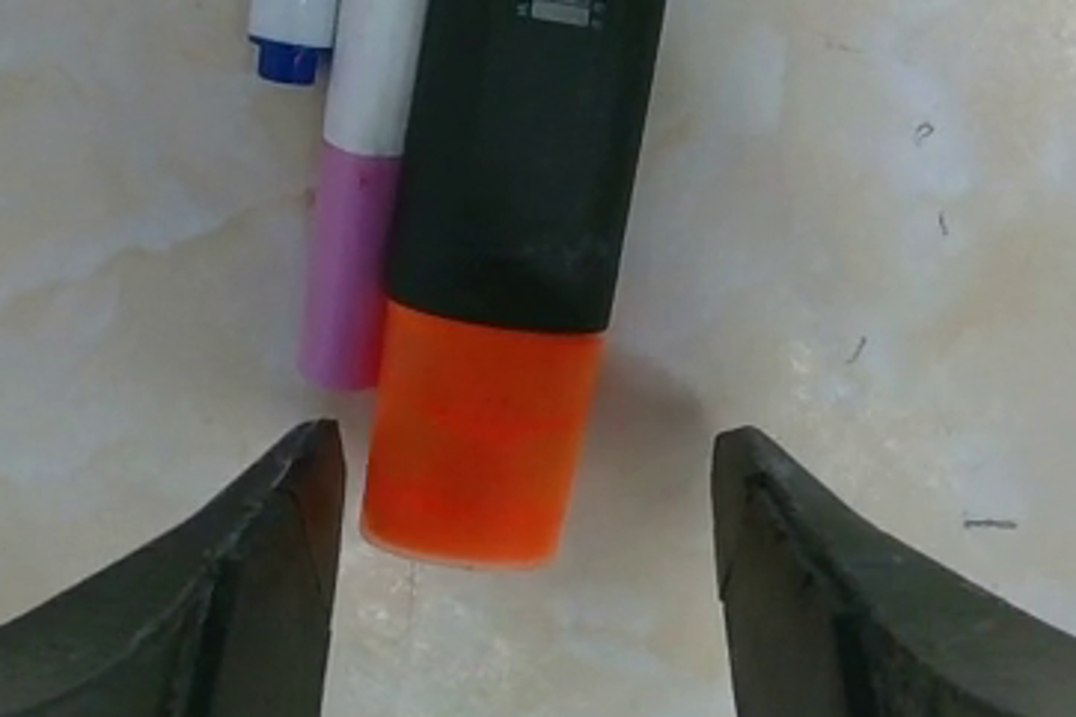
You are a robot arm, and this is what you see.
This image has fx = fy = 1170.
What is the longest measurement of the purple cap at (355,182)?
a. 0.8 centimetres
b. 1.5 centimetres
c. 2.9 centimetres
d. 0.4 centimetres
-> c.
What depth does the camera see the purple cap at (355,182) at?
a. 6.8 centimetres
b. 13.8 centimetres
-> b.
